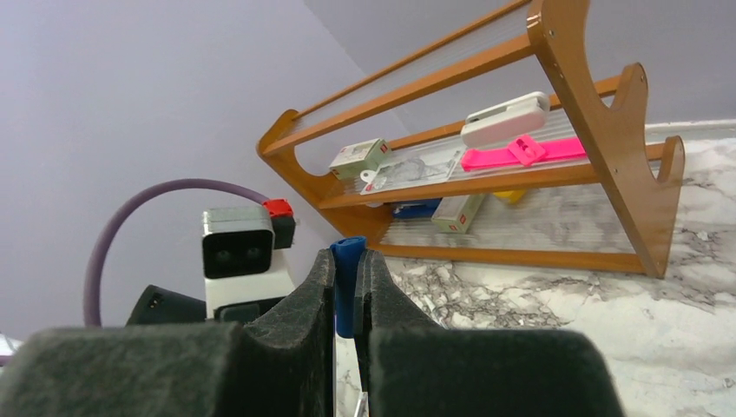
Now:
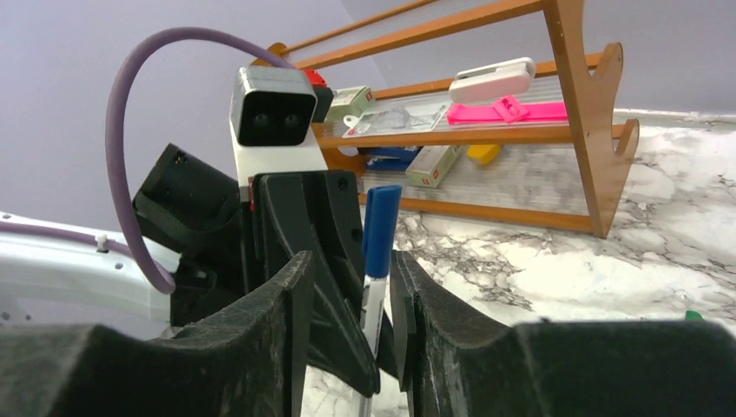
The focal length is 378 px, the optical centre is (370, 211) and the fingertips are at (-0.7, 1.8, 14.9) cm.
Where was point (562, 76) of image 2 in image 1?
[571, 115]
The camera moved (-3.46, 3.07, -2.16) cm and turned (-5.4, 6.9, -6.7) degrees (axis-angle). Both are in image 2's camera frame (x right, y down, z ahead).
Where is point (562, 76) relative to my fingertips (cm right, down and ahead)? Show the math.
Same point in image 1: (571, 115)
Lens distortion: small
Without the rotation = (571, 115) rotated by (5.4, -6.9, 6.7) degrees = (531, 104)
Disparity in x = 531 - 562 = -31 px
Pixels from centre = 531 - 370 = 161 px
Depth = (focal length * move right - pixels from centre * move ahead) / disparity = (378 * (-3.46) - 161 * (-2.16)) / (-31) = (-1307.88 - (-347.76)) / (-31) = -960.12 / (-31) = 31.0 cm
Right of the camera: about 16.0 cm
Down from the camera: about -11.2 cm
From the fingertips = (right, down, depth) - fingertips = (16.0, -11.2, 31.0) - (-0.7, 1.8, 14.9) = (16.7, -13.0, 16.1) cm
Would the fingertips close on that exact spot? no
